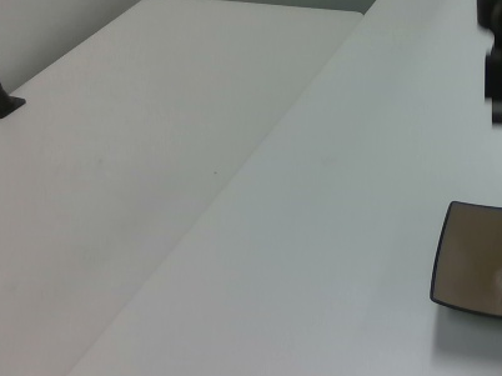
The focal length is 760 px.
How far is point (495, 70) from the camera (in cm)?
87.2
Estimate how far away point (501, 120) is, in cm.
91.8
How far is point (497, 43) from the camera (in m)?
0.886
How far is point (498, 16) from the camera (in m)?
0.869
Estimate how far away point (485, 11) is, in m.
0.878
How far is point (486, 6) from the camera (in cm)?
87.3
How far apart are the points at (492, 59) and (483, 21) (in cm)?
5.2
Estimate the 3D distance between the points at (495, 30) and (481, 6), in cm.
3.2
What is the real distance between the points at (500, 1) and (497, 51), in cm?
5.6
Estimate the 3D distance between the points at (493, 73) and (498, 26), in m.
0.053
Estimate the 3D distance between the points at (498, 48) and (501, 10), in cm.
4.6
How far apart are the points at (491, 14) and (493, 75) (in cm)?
7.0
